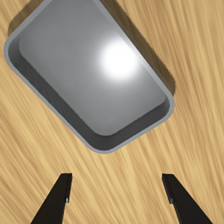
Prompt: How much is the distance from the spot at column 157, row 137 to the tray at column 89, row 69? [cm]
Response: 16.1 centimetres

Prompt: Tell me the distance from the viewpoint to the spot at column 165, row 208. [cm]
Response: 51.0 centimetres

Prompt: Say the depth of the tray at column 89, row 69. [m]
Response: 0.384 metres

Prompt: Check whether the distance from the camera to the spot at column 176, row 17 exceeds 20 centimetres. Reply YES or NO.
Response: YES

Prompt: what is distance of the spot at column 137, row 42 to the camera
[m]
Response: 0.365 metres

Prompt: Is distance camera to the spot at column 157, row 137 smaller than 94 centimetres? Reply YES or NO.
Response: YES

